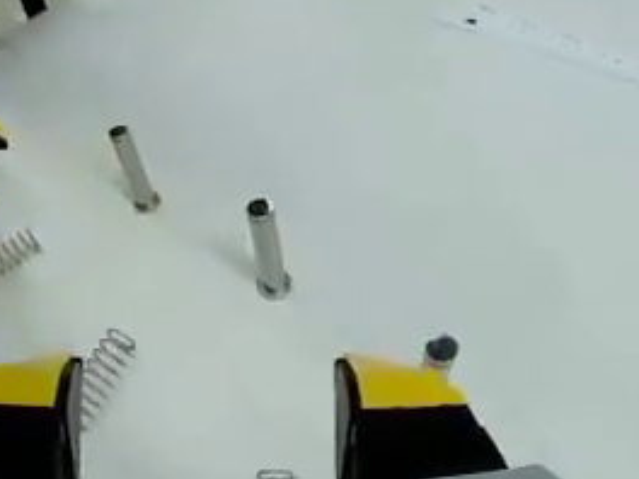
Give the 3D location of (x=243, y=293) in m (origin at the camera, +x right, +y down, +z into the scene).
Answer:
(-0.038, 0.028, 0.260)

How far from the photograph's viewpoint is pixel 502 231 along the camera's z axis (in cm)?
27.5

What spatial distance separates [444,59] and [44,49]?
41.3 cm

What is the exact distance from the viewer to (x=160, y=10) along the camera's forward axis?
49.8 centimetres

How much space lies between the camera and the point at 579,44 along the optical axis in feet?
1.293

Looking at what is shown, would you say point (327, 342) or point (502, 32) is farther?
point (502, 32)

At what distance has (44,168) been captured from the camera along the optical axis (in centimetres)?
33.4

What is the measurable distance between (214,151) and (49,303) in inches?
5.81

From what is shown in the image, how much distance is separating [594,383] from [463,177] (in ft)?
0.481

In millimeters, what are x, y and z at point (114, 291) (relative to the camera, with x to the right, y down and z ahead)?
(-109, 31, 262)

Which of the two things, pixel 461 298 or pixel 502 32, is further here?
pixel 502 32

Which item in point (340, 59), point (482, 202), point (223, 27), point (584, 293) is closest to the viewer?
point (584, 293)

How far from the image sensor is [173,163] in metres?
0.330

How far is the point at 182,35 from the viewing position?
1.483 ft

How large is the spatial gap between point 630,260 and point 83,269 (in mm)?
311

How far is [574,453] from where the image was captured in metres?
0.193

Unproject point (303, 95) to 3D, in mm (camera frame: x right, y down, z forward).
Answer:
(-10, -106, 369)

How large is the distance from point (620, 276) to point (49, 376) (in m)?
0.269

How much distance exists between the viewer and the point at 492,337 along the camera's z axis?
23.5cm

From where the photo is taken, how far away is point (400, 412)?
0.302 feet

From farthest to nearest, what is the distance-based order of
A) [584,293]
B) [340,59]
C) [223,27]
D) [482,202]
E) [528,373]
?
[223,27]
[340,59]
[482,202]
[584,293]
[528,373]

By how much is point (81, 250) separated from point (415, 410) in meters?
0.248
